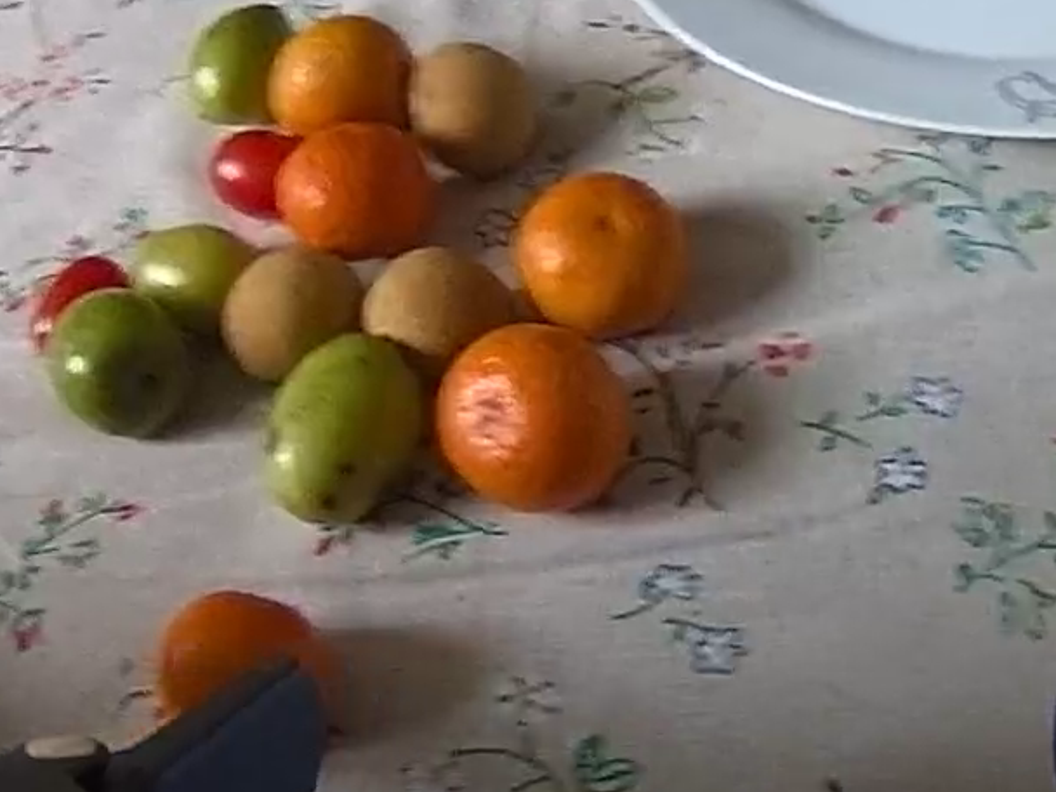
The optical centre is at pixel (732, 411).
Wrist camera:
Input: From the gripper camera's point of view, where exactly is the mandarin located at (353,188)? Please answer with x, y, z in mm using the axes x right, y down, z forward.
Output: (-68, -38, 255)
